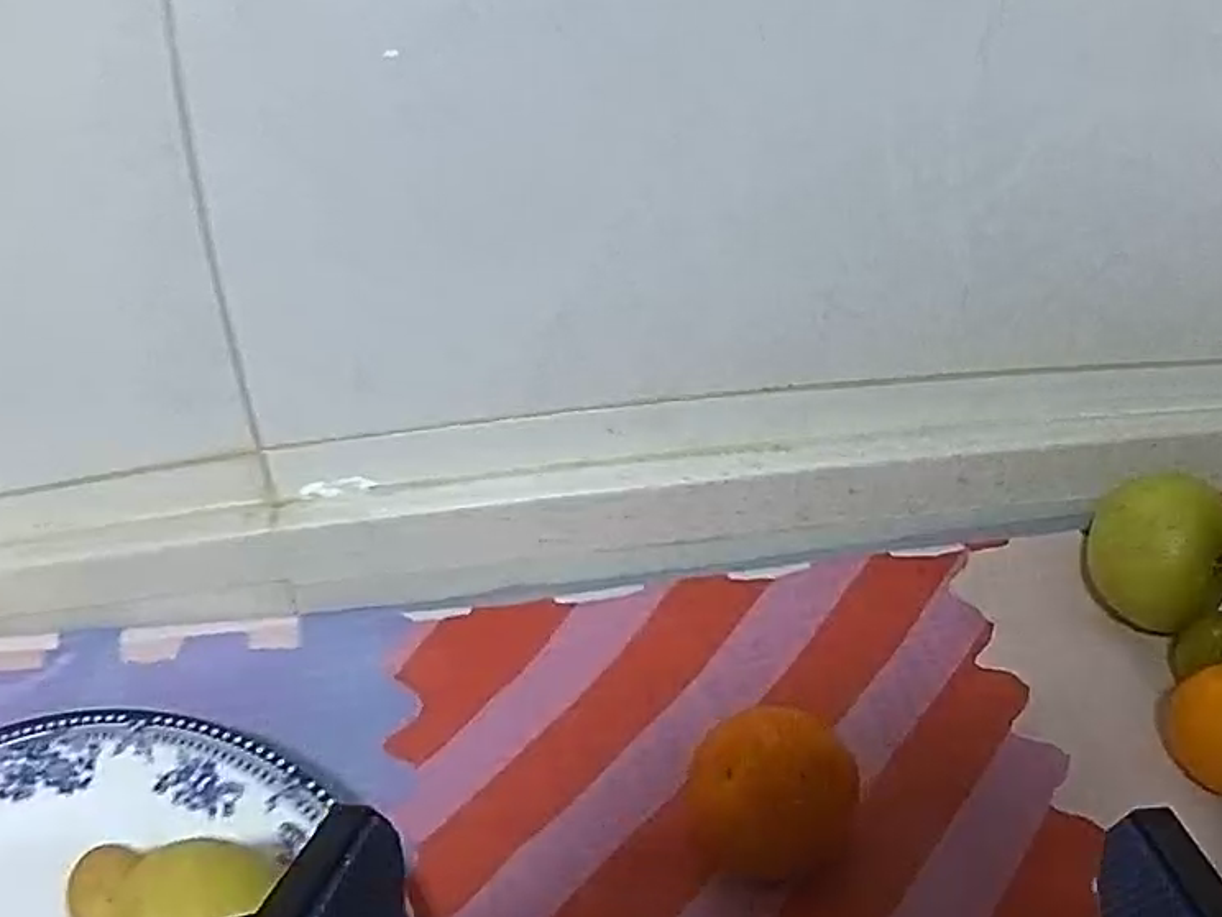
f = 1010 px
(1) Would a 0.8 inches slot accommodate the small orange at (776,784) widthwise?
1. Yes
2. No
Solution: 2. No
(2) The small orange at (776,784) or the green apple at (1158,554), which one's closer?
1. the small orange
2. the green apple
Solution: 1. the small orange
